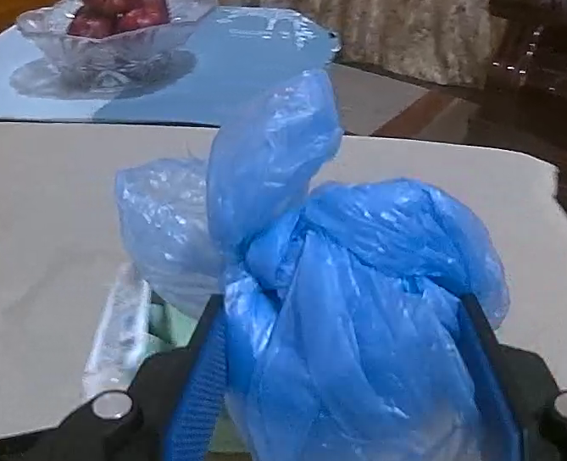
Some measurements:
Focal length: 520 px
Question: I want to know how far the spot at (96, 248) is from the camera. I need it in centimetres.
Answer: 36.6 cm

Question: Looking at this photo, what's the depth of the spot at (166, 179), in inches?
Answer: 5.6 in

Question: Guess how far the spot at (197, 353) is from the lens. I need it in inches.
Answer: 3.7 in

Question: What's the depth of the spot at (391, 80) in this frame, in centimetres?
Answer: 212.6 cm

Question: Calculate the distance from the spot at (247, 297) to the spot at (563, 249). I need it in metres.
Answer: 0.358 m

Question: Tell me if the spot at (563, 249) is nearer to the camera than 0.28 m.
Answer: no

